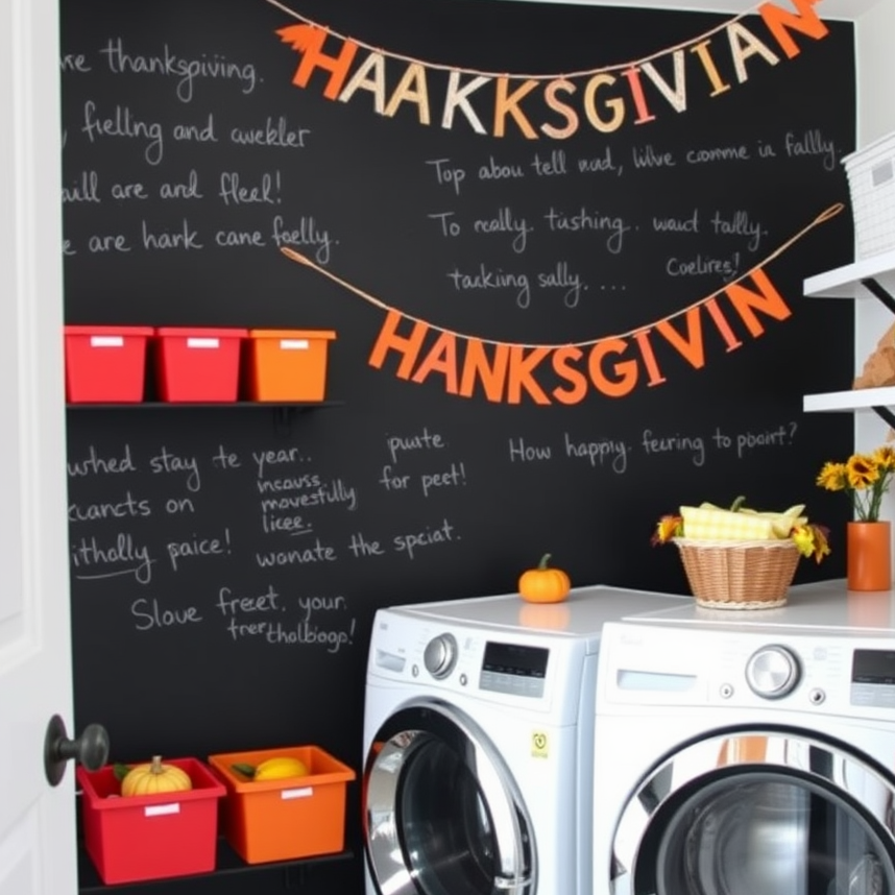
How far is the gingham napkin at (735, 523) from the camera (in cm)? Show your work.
Edges: (681, 521), (806, 521)
Physical size: about 24.3 cm
Apparent size = 806 - 681 = 125 px
Focal length: about 1380 px
Depth = focal length * physical size / apparent size = 1380 * 24.3 / 125 = 268.3 cm
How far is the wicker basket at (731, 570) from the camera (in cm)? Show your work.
Edges: (680, 560), (799, 563)
Physical size: about 23.0 cm
Apparent size = sqrt((799 - 680)^2 + (563 - 560)^2) = 119 px
Depth = focal length * physical size / apparent size = 1380 * 23.0 / 119 = 266.7 cm
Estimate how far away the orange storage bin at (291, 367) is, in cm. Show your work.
Edges: (246, 367), (328, 367)
Physical size: about 17.2 cm
Apparent size = 328 - 246 = 82 px
Depth = focal length * physical size / apparent size = 1380 * 17.2 / 82 = 289.5 cm
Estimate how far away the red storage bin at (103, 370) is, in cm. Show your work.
Edges: (64, 364), (147, 364)
Physical size: about 16.6 cm
Apparent size = 147 - 64 = 83 px
Depth = focal length * physical size / apparent size = 1380 * 16.6 / 83 = 276.0 cm
